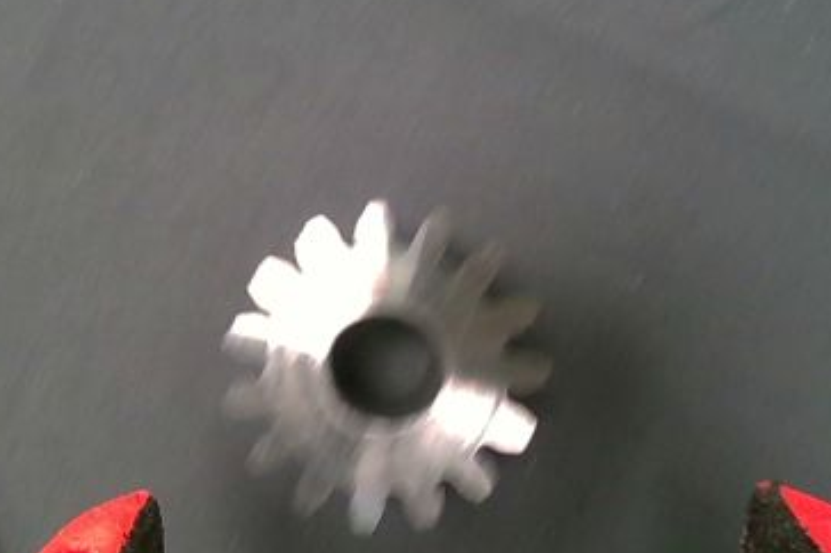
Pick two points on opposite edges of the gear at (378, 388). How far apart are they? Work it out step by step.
Actual span ~ 3.8 cm
Edge pixels: (334, 490), (449, 226)
Apparent span = sqrt((449 - 334)**2 + (490 - 226)**2) = 288 px
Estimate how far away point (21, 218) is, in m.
0.137
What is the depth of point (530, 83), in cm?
13.7
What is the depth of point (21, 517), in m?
0.139
